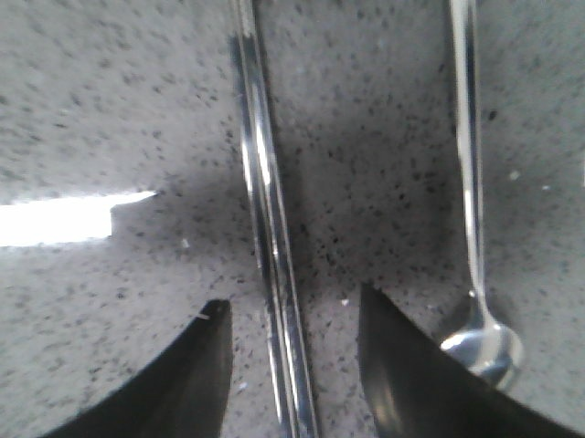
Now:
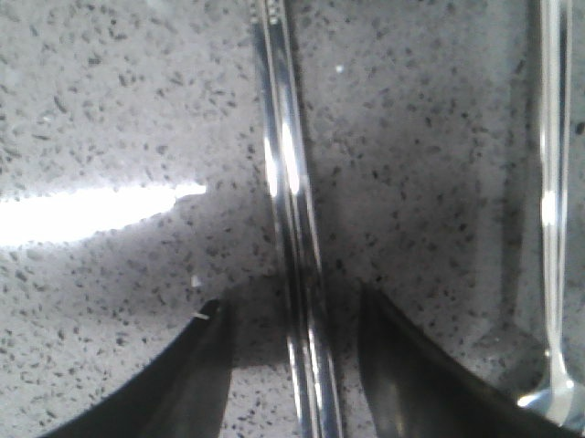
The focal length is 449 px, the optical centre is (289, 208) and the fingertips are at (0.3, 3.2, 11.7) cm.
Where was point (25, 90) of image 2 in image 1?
[48, 88]
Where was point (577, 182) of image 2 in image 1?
[492, 159]
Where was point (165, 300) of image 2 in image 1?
[159, 260]
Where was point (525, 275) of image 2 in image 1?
[455, 235]
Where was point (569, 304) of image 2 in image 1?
[492, 259]
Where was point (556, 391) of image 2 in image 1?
[484, 332]
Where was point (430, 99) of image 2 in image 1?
[372, 93]
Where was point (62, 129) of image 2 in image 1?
[77, 118]
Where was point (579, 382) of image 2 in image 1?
[505, 326]
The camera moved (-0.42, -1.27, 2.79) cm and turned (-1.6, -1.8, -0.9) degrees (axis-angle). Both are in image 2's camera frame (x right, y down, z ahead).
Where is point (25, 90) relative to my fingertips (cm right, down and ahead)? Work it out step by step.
Same point in image 1: (48, 88)
Lens distortion: small
With the camera's turn undone = (48, 88) rotated by (1.6, 1.8, 0.9) degrees = (66, 73)
Disparity in x = 66 - 25 = 41 px
Pixels from centre = 66 - 289 = -223 px
Depth = (focal length * move right - pixels from centre * move ahead) / disparity = (449 * (-0.42) - (-223) * 2.79) / 41 = (-188.58 - (-622.17)) / 41 = 433.59 / 41 = 10.6 cm
Right of the camera = (x - centre x) * depth / focal length = (25 - 289) * 10.6 / 449 = -6.2 cm
Down from the camera = (y - centre y) * depth / focal length = (90 - 208) * 10.6 / 449 = -2.8 cm
From the fingertips = (right, down, depth) - fingertips = (-6.2, -2.8, 10.6) - (0.3, 3.2, 11.7) = (-6.5, -6.0, -1.1) cm
Between the fingers? no
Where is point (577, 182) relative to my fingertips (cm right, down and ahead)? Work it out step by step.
Same point in image 1: (492, 159)
Lens distortion: small
With the camera's turn undone = (492, 159) rotated by (1.6, 1.8, 0.9) degrees = (511, 149)
Disparity in x = 511 - 577 = -66 px
Pixels from centre = 511 - 289 = 222 px
Depth = (focal length * move right - pixels from centre * move ahead) / disparity = (449 * (-0.42) - 222 * 2.79) / (-66) = (-188.58 - 619.38) / (-66) = -807.96 / (-66) = 12.2 cm
Right of the camera = (x - centre x) * depth / focal length = (577 - 289) * 12.2 / 449 = 7.8 cm
Down from the camera = (y - centre y) * depth / focal length = (182 - 208) * 12.2 / 449 = -0.7 cm
From the fingertips = (right, down, depth) - fingertips = (7.8, -0.7, 12.2) - (0.3, 3.2, 11.7) = (7.5, -3.9, 0.5) cm
Between the fingers? no
